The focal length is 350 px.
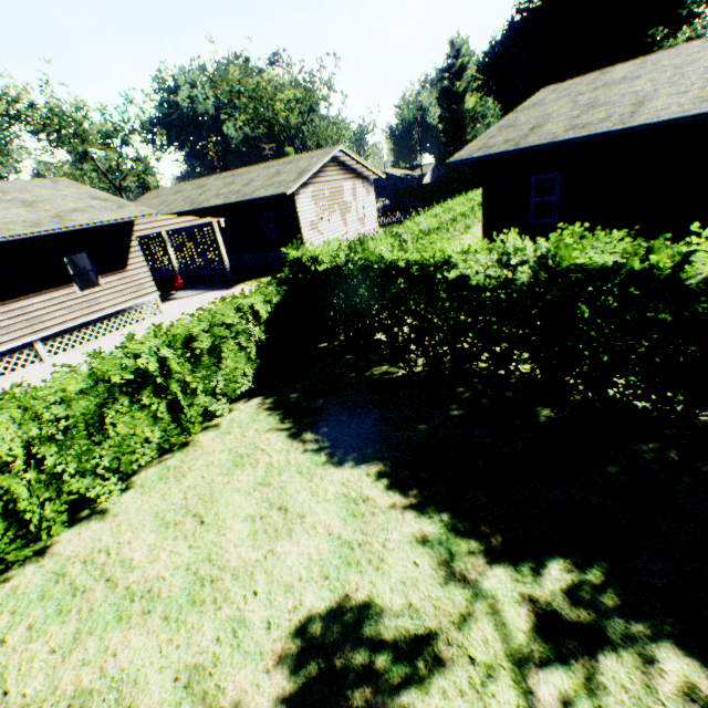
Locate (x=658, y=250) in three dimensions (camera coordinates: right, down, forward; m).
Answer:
(3.70, -1.25, 4.29)

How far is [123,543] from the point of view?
5277 millimetres

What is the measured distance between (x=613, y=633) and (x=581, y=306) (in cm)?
480

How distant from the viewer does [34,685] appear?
12.4 feet

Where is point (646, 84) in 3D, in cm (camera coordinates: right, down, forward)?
(880, -810, 1064)

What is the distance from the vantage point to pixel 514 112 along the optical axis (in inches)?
580

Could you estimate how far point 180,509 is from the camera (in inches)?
225

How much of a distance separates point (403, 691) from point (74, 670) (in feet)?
11.6

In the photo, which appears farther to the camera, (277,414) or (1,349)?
(1,349)

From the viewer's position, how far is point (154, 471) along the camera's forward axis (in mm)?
6672

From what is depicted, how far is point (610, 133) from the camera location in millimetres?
9398

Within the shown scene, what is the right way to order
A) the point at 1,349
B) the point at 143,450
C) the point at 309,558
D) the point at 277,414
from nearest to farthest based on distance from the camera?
1. the point at 309,558
2. the point at 143,450
3. the point at 277,414
4. the point at 1,349

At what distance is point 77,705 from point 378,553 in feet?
11.1

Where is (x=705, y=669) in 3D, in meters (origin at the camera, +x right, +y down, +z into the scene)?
(3.06, 2.75, 3.08)

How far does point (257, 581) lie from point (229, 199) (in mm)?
22580

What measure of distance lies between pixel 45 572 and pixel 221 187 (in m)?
25.7

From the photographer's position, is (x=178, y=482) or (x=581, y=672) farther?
(x=178, y=482)

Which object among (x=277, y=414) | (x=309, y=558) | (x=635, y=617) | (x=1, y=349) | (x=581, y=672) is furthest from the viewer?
(x=1, y=349)

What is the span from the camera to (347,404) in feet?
25.3

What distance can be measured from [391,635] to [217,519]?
3.05 m

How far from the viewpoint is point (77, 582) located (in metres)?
4.81

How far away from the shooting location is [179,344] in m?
6.89

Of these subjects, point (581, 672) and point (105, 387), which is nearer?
point (581, 672)
